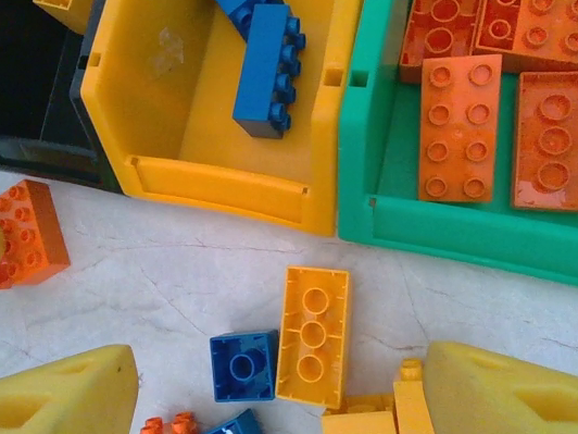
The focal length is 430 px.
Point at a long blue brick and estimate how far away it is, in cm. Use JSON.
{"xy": [266, 94], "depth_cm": 21.7}
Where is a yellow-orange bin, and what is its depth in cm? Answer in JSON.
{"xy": [164, 64], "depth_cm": 23.4}
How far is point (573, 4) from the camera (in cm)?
18.5
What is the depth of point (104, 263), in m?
0.28
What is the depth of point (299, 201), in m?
0.20
